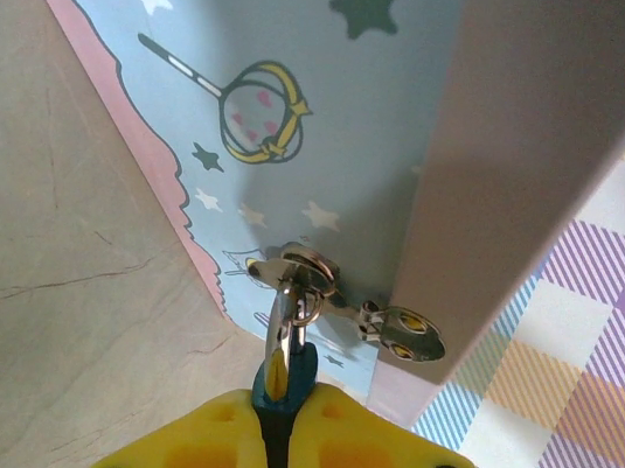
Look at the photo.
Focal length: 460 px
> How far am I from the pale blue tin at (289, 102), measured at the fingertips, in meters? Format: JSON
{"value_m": 0.064}
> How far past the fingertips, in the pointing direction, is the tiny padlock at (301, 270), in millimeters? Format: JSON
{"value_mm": 6}
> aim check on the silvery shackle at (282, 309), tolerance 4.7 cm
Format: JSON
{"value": true}
